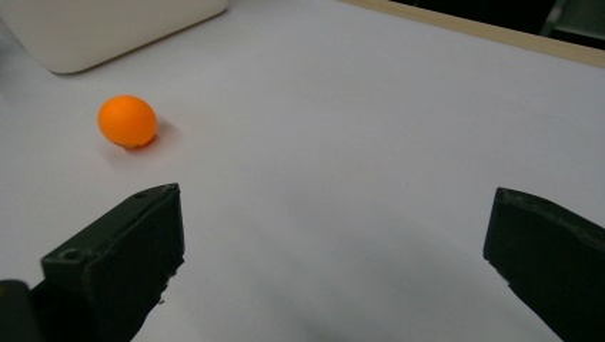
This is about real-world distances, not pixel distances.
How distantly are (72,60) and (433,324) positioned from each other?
0.389 m

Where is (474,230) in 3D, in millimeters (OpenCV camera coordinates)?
(100, 35, 179)

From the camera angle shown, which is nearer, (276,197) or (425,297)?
(425,297)

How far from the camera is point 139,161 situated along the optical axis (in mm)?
235

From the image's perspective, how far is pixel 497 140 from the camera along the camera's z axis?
0.747 ft

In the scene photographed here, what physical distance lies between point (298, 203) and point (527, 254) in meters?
0.139

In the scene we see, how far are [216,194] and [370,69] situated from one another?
7.65 inches

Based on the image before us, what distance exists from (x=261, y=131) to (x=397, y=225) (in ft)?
0.417

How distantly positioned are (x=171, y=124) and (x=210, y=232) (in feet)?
0.393

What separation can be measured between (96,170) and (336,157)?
17.9 cm

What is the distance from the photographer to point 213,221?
0.639ft

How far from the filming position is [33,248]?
18.9cm

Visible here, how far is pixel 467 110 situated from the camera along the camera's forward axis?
9.93 inches

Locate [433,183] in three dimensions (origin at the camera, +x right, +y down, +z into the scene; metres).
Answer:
(0.087, 0.008, 0.204)

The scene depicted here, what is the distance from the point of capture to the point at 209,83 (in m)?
0.303

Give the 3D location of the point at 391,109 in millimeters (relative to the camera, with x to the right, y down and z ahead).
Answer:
(75, -52, 259)

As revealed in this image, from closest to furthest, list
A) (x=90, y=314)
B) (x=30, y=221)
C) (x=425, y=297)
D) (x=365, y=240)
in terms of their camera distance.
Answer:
(x=90, y=314), (x=425, y=297), (x=365, y=240), (x=30, y=221)

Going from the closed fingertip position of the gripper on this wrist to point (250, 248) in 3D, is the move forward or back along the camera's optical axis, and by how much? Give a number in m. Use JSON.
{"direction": "forward", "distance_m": 0.068}

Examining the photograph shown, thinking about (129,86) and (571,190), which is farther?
(129,86)

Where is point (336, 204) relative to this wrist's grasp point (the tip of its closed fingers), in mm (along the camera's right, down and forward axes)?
(13, 15, 85)

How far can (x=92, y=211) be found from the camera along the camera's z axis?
0.673ft

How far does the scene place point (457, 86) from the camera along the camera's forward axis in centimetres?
27.6

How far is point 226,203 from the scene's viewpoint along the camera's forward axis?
204 mm

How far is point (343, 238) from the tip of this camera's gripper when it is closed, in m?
0.078

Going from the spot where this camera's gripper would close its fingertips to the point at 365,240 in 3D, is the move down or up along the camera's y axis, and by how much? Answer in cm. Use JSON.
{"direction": "down", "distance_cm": 3.4}

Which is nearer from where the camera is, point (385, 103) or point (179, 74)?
point (385, 103)

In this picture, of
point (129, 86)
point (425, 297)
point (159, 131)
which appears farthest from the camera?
point (129, 86)
